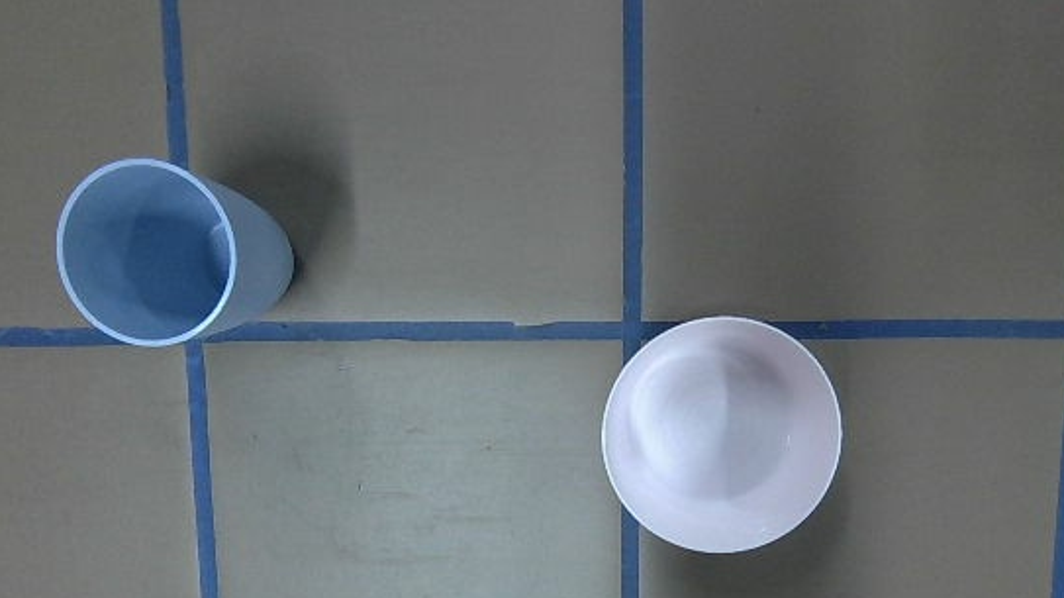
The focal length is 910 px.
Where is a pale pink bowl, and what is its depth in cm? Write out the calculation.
Pixel: (722, 434)
Endpoints: (684, 548), (760, 321)
Span in pixels = √((760 − 684)² + (548 − 321)²) = 239 px
Real span ≈ 12.0 cm
Depth = focal length × real span / span in pixels = 910 × 12.0 / 239 = 45.7 cm
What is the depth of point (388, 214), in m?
0.480
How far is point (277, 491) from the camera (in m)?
0.505
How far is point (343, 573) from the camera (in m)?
0.511
